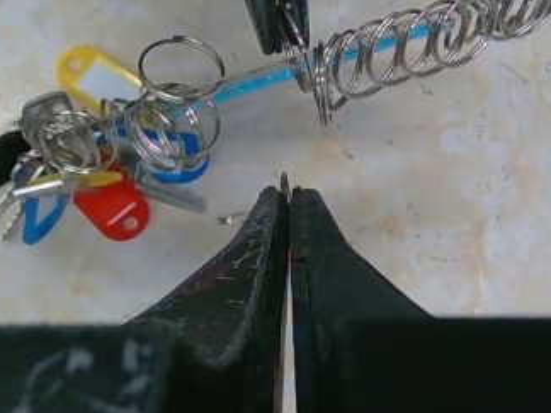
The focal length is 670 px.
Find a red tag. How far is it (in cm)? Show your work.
Position in the image: (116, 208)
Edge pixels: (94, 223), (137, 190)
Apparent size = √((137 − 94)² + (223 − 190)²) = 54 px
True size ≈ 2.2 cm
Distance = focal length × true size ÷ apparent size = 670 × 2.2 ÷ 54 = 27.3 cm
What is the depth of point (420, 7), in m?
0.345
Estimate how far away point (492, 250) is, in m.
0.340
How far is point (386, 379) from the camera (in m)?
0.033
